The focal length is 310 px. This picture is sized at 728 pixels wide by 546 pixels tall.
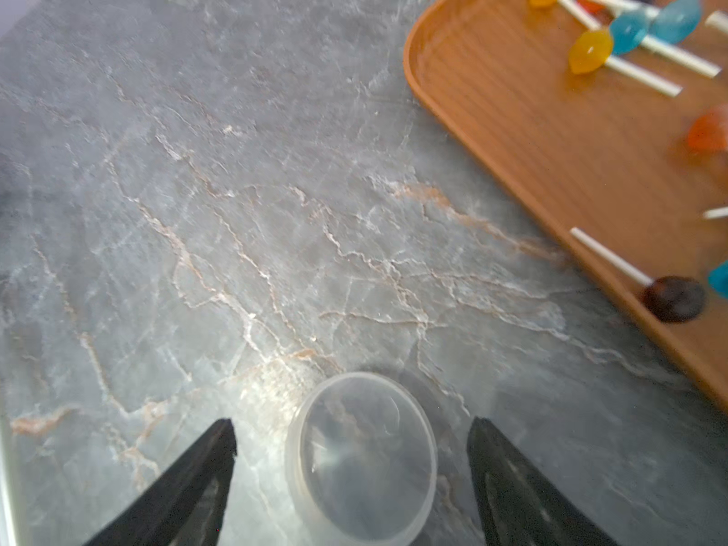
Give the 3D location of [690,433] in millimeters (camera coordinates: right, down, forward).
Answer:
(100, 46, 101)

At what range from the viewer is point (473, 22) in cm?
15.5

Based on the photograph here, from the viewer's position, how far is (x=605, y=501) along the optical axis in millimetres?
101

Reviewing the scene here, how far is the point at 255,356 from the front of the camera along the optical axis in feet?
0.459

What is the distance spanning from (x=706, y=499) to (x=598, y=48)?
0.500 ft

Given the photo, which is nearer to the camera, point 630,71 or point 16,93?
point 630,71

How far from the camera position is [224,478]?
89mm

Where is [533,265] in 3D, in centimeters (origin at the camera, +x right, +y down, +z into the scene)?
(6.6, -0.3, 12.3)

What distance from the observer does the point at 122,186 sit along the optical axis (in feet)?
0.624

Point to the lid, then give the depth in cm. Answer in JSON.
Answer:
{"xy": [363, 458], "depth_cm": 11.9}

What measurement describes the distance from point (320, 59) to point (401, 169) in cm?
9.0

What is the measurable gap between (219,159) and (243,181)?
25 millimetres

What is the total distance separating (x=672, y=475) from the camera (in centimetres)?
9.9

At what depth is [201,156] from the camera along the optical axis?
18.0 cm

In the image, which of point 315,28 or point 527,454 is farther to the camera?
point 315,28

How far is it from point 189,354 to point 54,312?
0.106m

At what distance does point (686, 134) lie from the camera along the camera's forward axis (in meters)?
0.119

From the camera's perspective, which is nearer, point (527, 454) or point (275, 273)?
point (527, 454)
